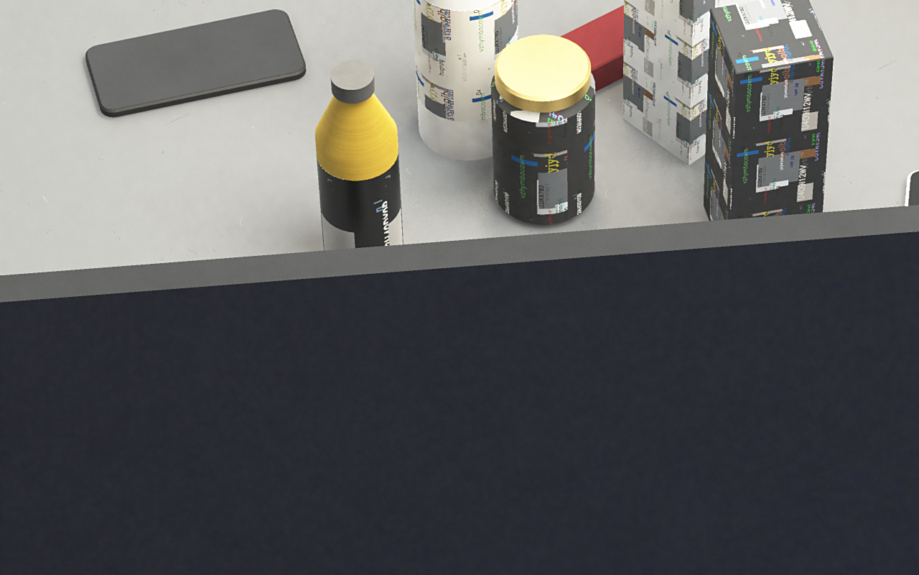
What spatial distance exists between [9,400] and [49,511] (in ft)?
0.322

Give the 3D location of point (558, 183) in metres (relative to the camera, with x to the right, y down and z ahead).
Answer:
(0.071, -0.075, 2.544)

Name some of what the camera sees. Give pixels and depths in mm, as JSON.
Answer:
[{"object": "box", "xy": [766, 111], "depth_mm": 2433}, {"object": "bottle", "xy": [357, 164], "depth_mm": 2450}]

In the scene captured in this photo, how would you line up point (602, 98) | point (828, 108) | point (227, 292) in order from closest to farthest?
point (227, 292), point (828, 108), point (602, 98)

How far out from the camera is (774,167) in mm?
2476

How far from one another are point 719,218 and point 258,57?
0.398 meters

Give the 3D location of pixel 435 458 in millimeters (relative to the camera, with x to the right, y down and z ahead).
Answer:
(-14, 98, 2025)

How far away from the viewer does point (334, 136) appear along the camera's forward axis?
96.29 inches

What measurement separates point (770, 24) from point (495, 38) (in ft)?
0.722

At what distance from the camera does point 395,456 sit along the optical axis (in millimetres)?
2021

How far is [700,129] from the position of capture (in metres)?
2.601

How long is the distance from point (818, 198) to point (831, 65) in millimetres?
128

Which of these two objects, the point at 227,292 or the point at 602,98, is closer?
the point at 227,292

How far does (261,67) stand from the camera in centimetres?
269.1

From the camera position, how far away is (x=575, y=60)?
8.238ft

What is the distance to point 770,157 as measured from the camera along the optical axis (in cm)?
246.8

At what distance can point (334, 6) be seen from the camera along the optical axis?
274.8 centimetres
